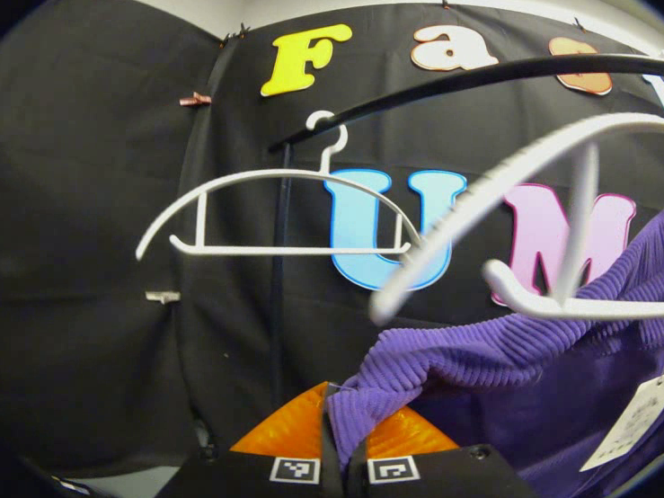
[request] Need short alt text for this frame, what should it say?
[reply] A gripper holds purple corduroy fabric near white hangers, with colorful letters on a black backdrop.
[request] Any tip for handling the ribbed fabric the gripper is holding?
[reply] Keep a firm but gentle pinch on it and move slowly so it doesn't slip or snag.
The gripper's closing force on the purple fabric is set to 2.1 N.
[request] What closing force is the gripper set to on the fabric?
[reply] 2.1 N
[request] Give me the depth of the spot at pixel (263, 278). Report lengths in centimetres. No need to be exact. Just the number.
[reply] 78
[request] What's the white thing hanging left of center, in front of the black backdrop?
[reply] An empty clothes hanger
